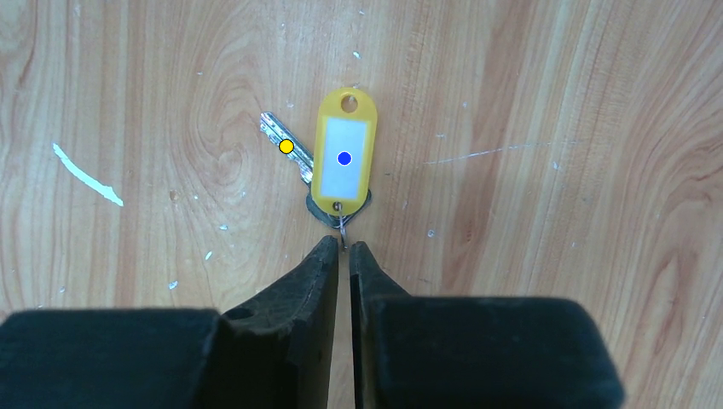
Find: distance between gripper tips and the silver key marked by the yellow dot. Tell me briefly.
Estimated at 4.6 cm.
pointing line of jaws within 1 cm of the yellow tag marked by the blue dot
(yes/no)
no
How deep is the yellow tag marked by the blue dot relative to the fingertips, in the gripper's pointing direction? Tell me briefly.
I'd say 2.0 cm.
